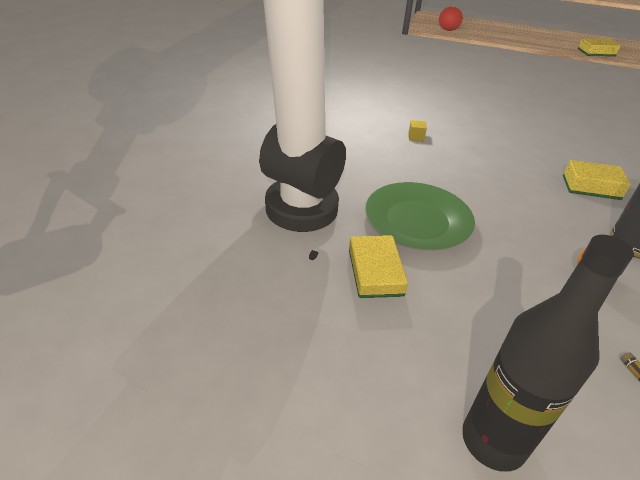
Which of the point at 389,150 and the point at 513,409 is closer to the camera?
the point at 513,409

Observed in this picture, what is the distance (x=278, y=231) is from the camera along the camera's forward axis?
81.6 centimetres

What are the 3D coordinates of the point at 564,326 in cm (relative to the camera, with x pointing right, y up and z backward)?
(20.3, -7.2, -39.1)

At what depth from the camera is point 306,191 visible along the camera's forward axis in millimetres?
770

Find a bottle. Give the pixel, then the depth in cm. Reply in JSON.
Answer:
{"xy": [543, 362], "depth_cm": 40.5}

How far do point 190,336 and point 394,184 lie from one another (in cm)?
48.1

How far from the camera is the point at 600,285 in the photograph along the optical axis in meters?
0.362

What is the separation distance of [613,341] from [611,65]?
1224 millimetres

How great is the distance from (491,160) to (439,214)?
0.850ft

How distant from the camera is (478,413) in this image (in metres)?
0.507

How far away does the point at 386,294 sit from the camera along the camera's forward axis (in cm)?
70.8

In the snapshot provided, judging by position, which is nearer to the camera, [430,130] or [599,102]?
[430,130]

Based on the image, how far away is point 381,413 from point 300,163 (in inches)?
15.18

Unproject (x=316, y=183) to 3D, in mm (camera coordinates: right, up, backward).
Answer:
(-6, 90, -748)

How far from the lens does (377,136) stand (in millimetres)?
1088

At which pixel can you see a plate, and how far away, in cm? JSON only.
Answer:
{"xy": [420, 215], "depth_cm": 86.3}

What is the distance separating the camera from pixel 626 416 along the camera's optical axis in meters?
0.582

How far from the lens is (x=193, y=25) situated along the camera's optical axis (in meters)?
1.617

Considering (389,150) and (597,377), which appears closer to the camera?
(597,377)
